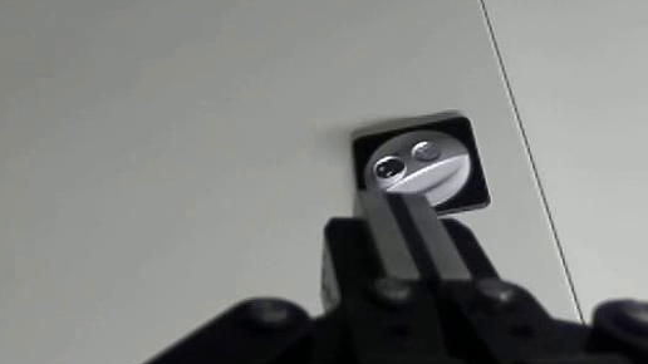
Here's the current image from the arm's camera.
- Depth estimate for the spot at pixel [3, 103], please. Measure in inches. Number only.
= 30.8
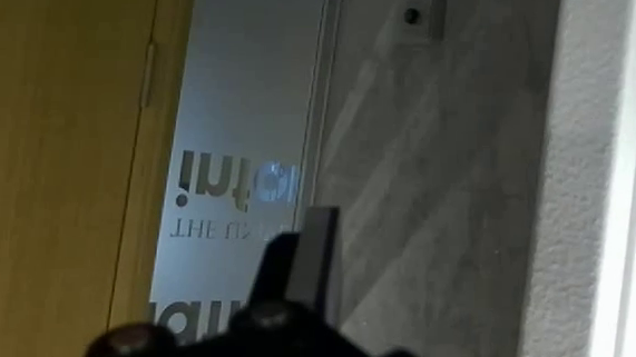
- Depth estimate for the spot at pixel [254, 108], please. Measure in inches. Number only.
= 58.6
